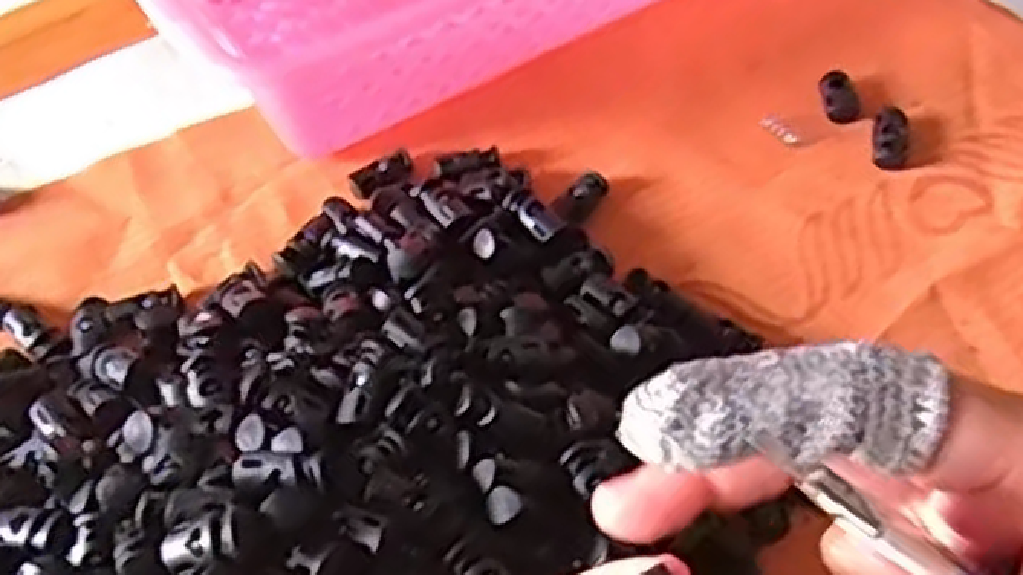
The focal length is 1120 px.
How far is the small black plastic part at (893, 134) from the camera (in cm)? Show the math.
Endpoints: (891, 105), (891, 171)
Physical size ≈ 2.7 cm
Size in the image = 171 - 105 = 66 px
Distance from the camera = focal length * physical size / size in the image = 1120 * 2.7 / 66 = 45.8 cm
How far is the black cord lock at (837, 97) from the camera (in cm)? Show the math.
Endpoints: (840, 70), (840, 125)
Physical size ≈ 2.3 cm
Size in the image = 125 - 70 = 55 px
Distance from the camera = focal length * physical size / size in the image = 1120 * 2.3 / 55 = 46.8 cm
